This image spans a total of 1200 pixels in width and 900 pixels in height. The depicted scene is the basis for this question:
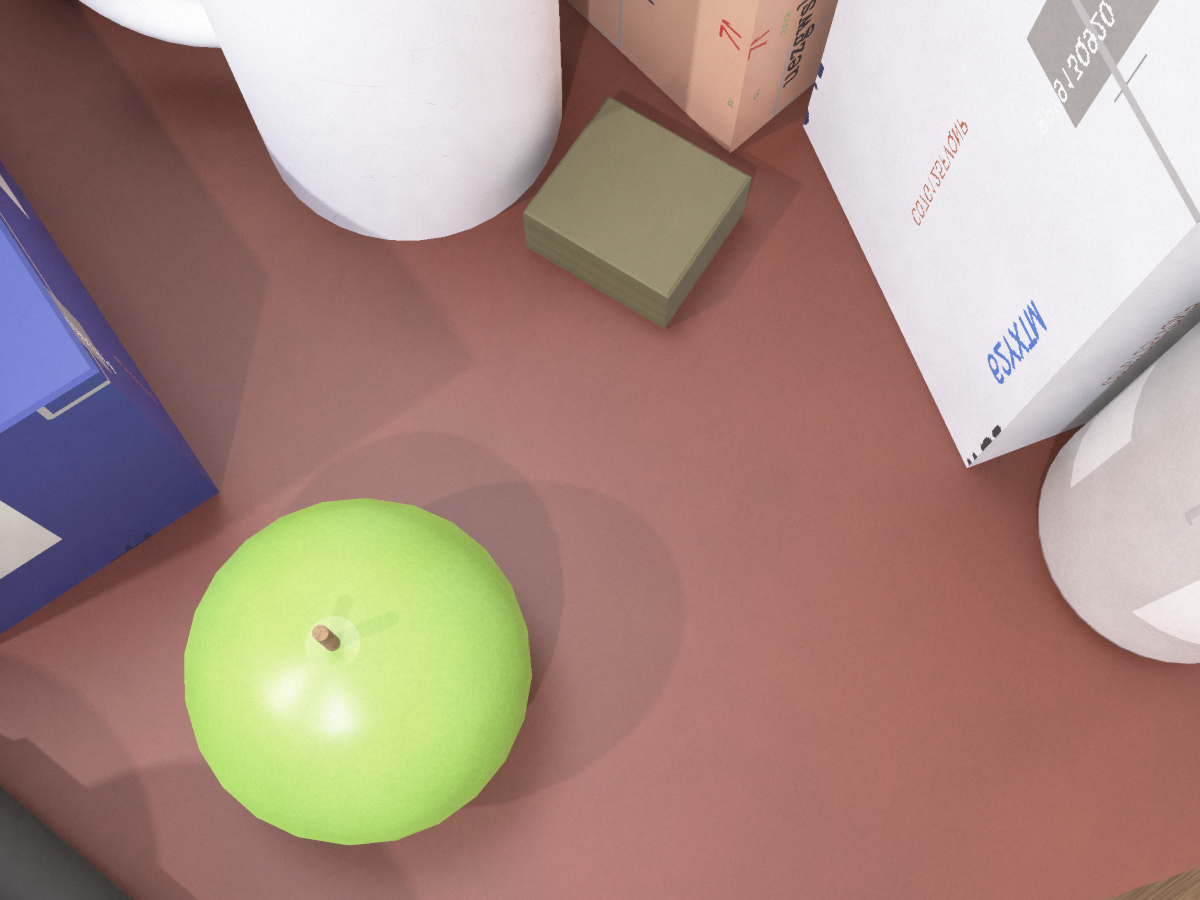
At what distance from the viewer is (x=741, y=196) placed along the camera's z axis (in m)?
0.28

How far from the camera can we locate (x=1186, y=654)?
25.4cm

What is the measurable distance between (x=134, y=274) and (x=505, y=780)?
13.4 cm

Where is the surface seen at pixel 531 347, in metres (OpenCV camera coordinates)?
(-0.014, -0.022, 0.286)

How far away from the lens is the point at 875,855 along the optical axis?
10.09 inches

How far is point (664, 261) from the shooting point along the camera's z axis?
273 millimetres

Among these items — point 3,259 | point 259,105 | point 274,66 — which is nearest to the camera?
point 3,259

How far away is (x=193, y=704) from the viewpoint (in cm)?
22.3

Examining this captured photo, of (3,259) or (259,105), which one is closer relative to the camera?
(3,259)

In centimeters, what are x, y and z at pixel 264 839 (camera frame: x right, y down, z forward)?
(-6.4, 7.4, 25.7)

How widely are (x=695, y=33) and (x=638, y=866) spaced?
16.4 cm

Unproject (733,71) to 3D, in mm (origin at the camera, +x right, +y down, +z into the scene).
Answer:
(27, -76, 272)

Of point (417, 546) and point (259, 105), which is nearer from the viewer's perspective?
point (417, 546)

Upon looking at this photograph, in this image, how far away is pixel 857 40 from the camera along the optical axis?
25.6 cm

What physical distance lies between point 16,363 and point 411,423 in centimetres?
8.9

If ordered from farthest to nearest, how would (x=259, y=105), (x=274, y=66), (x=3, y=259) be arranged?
(x=259, y=105) > (x=274, y=66) > (x=3, y=259)

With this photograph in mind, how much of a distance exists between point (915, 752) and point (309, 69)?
16.9 centimetres

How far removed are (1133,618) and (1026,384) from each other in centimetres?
4.9

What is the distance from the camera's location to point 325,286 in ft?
0.95

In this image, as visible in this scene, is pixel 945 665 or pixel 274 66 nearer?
pixel 274 66

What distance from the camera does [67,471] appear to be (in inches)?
9.01

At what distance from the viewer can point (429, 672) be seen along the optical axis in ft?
0.70

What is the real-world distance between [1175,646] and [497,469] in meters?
0.13
